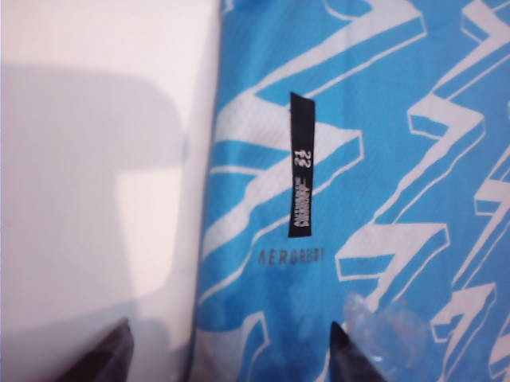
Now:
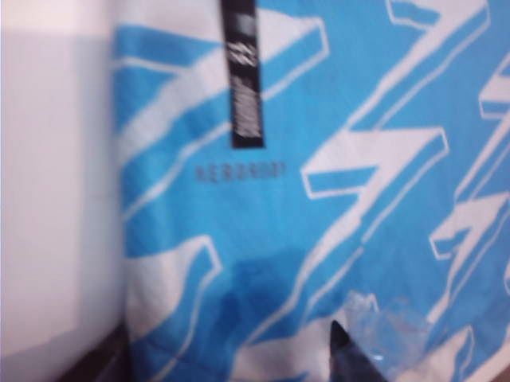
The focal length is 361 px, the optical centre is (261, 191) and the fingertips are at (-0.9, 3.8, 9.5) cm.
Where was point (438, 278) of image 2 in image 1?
[436, 361]
